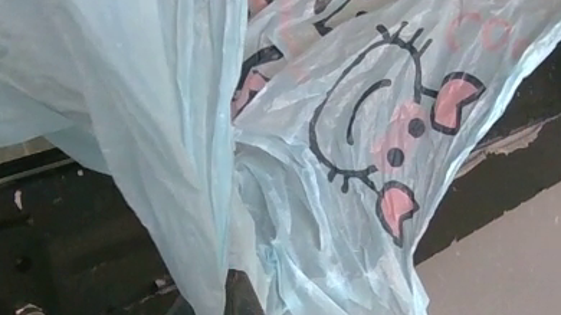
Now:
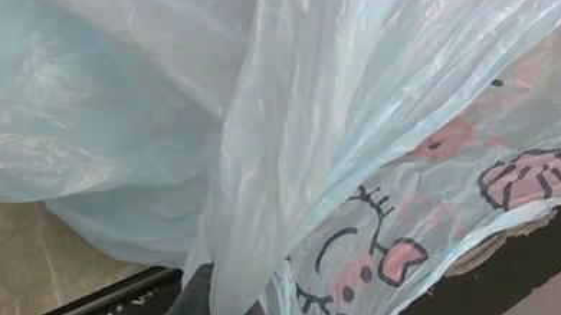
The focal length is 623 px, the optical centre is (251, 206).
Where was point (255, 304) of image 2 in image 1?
moved
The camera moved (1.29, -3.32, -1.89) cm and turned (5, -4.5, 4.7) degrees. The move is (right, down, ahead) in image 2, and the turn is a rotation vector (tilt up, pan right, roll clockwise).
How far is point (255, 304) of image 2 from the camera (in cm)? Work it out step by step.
Same point in image 1: it moved, so can't triangulate
Depth: about 11.3 cm
